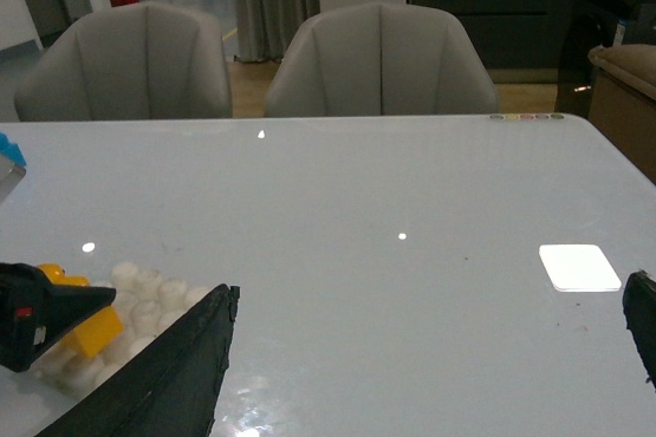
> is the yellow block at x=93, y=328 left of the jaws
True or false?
True
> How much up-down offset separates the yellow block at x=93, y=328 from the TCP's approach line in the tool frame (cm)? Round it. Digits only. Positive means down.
21
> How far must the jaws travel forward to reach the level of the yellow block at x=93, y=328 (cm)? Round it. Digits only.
18
